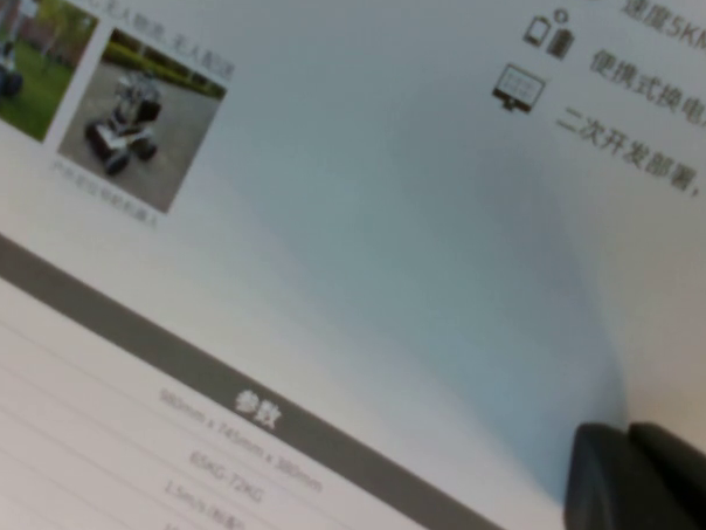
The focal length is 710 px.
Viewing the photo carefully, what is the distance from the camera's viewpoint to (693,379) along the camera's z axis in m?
0.121

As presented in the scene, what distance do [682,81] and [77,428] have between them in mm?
126

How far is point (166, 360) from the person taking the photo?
0.134 meters

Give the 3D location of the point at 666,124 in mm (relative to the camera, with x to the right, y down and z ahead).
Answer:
(53, -24, 122)

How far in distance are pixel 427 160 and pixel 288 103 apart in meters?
0.027

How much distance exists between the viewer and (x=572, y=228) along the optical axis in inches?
4.85

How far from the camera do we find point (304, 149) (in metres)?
0.129

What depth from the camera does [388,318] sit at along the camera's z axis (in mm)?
127

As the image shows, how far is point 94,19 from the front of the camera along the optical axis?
13.6 cm

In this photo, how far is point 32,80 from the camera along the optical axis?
137mm

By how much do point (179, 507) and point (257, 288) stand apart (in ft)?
0.147

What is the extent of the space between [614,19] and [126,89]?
0.088 metres

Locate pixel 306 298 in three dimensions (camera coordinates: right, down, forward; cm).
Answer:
(-0.8, 0.6, 13.0)

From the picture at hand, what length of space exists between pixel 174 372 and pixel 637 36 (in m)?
0.101

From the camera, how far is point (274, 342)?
13.1cm

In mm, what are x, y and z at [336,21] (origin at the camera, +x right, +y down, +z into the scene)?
(-3, -43, 128)

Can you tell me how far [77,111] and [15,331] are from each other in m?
0.044

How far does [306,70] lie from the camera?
5.08 inches
